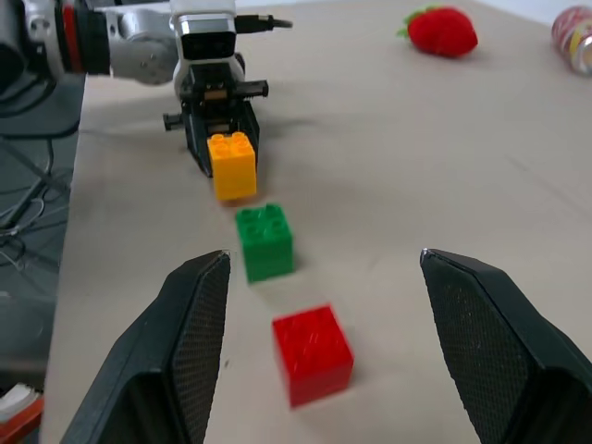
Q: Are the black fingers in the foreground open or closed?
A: They are open, with a wide gap between them.
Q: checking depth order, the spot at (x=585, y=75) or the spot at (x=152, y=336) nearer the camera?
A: the spot at (x=152, y=336)
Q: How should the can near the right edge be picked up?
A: Gently, around its sides.
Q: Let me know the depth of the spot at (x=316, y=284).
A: 235 mm
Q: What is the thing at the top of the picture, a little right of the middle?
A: It looks like a red strawberry with a green leafy top.
